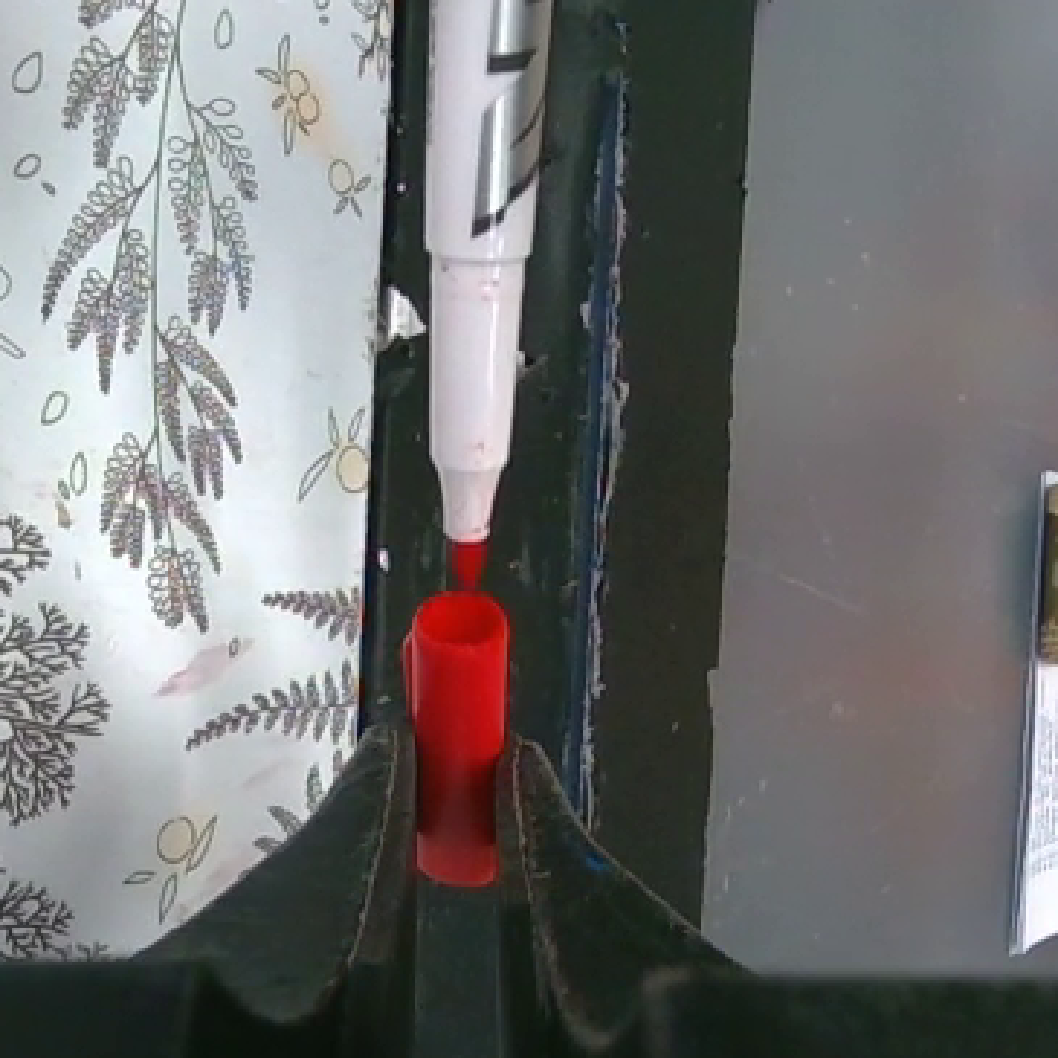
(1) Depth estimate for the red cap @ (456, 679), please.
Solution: 13 cm
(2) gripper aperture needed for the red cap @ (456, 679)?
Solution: 1 cm
